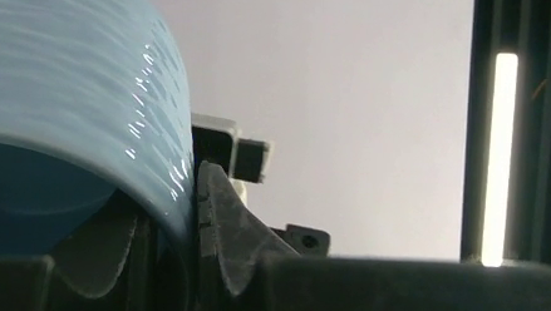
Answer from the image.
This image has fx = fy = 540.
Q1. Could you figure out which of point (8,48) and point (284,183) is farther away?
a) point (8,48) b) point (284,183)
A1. b

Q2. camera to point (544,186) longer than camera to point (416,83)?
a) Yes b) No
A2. a

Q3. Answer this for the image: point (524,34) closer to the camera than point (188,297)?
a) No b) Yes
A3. a

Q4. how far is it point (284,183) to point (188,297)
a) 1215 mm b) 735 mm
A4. b

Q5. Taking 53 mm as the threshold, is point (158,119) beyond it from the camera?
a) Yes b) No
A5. a

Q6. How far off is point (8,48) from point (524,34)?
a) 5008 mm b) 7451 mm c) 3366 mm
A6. c

